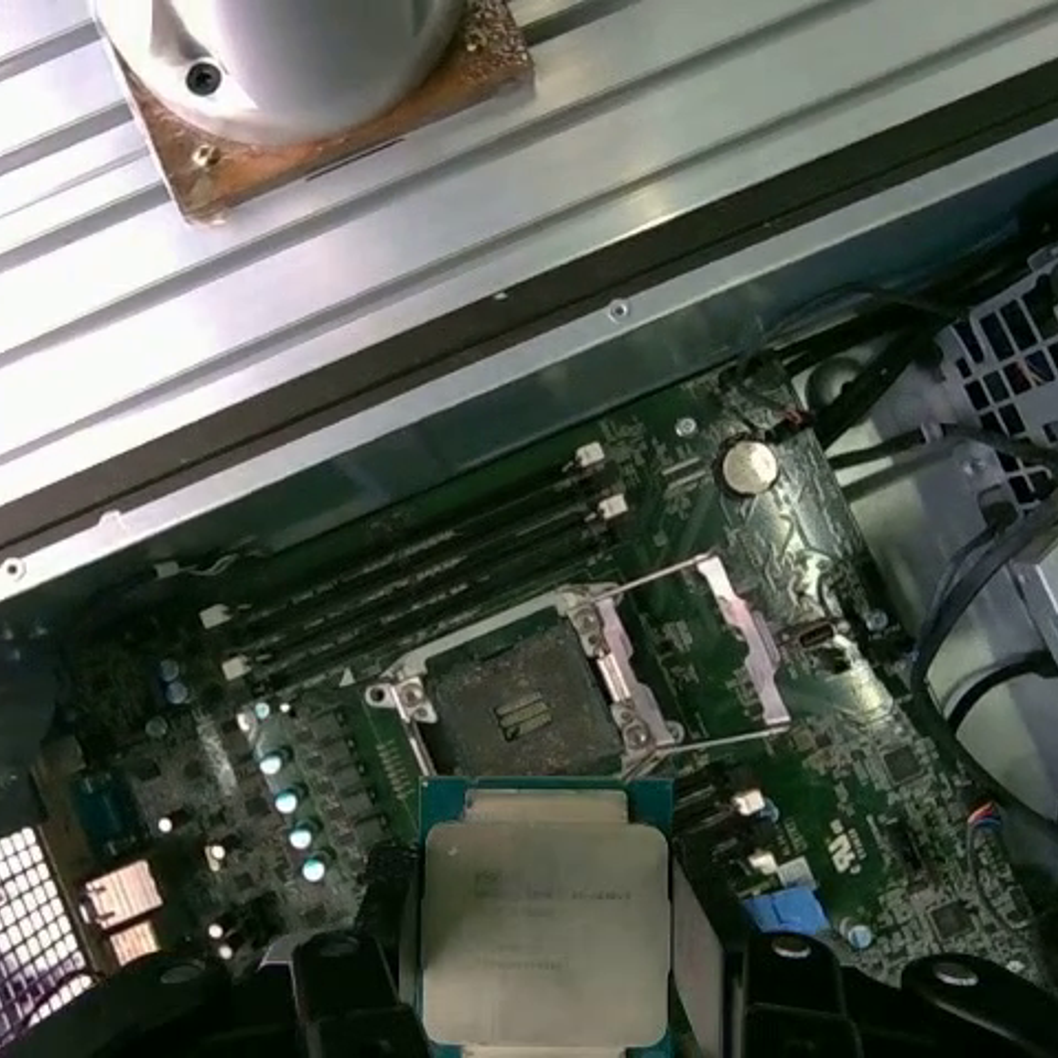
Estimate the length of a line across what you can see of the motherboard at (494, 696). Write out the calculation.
Real size ≈ 30.6 cm
Opposite edges: (68, 724), (897, 670)
Size in pixels = √((897 − 68)² + (724 − 670)²) = 831 px
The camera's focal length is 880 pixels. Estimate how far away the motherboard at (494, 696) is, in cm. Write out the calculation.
Distance = focal length × real size / size in pixels = 880 × 30.6 / 831 = 32.4 cm
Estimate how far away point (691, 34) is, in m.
0.362
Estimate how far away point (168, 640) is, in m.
0.328
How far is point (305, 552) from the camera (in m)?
0.329
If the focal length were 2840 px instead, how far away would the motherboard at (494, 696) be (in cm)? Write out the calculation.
Distance = focal length × real size / size in pixels = 2840 × 30.6 / 831 = 104.6 cm
